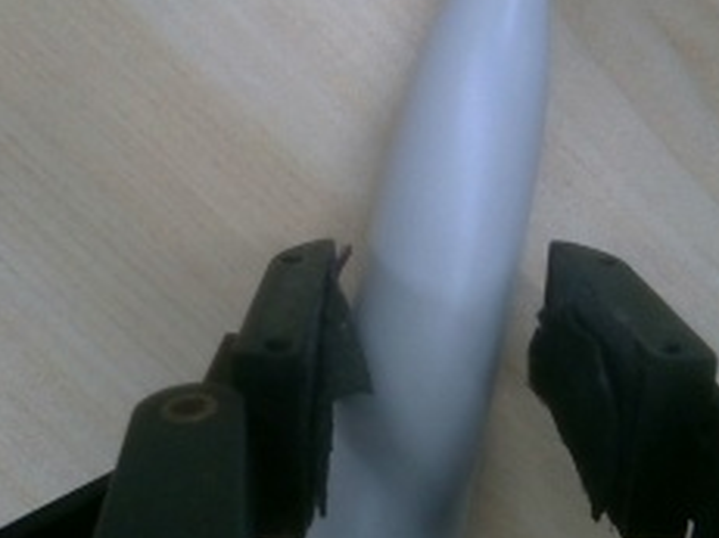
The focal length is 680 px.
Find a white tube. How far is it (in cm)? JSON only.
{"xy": [459, 178], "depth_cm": 11.1}
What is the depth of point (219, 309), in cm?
12.3
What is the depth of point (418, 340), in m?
0.097
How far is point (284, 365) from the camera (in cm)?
7.0
